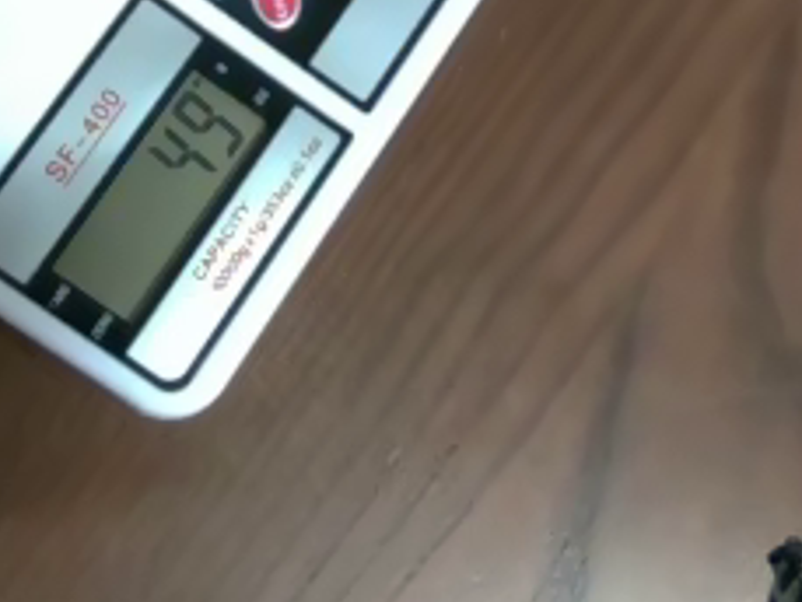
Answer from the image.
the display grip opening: 0.7 inches
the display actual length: 2.0 inches
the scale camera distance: 9.3 inches
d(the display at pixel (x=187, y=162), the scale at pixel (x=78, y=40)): 1.3 inches
